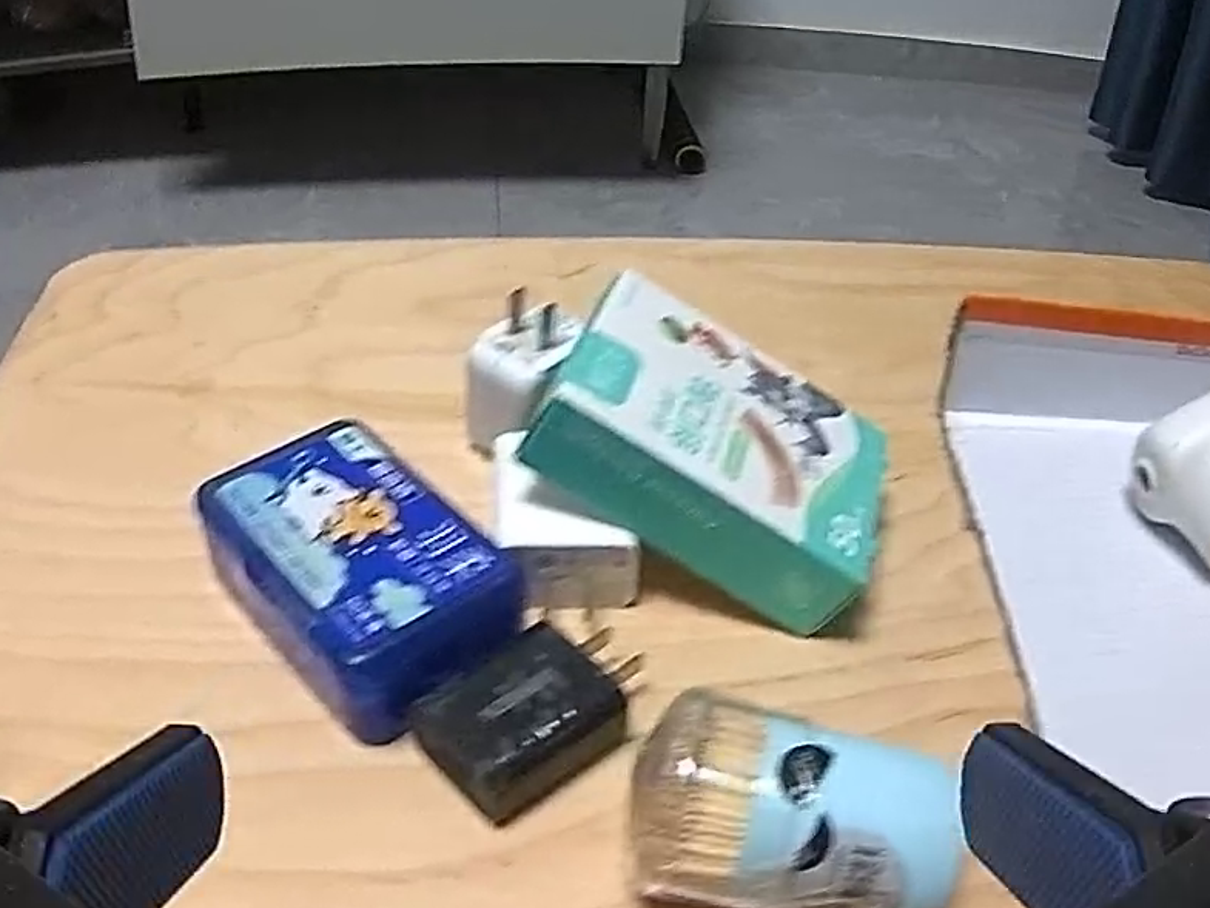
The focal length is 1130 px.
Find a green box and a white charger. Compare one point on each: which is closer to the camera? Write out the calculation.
Green box: at (706, 450), depth ≈ 27.1 cm
White charger: at (506, 370), depth ≈ 31.1 cm
Depths: 27.1 < 31.1
Closer to the camera: green box
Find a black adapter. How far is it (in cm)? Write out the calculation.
Pixel: (526, 717)
Edge pixels: (442, 775), (603, 664)
Size in pixels = √((603 − 442)² + (775 − 664)²) = 196 px
Actual size ≈ 4.4 cm
Depth = focal length × actual size ÷ size in pixels = 1130 × 4.4 ÷ 196 = 25.4 cm
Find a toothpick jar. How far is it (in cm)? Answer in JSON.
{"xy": [796, 817], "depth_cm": 20.1}
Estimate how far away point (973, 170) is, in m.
1.258
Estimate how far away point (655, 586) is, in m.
0.293
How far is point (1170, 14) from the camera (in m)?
1.172
